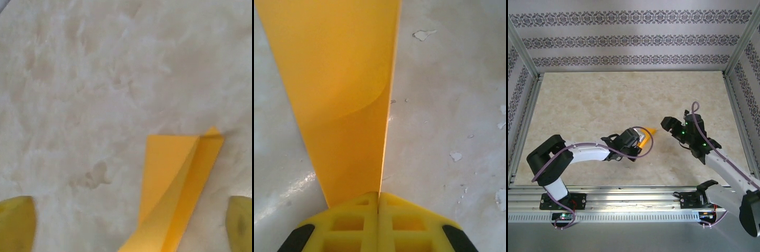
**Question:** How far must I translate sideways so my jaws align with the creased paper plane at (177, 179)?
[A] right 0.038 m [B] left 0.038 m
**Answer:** [A] right 0.038 m

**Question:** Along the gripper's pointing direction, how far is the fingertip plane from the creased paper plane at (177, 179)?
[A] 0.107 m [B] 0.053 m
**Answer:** [A] 0.107 m

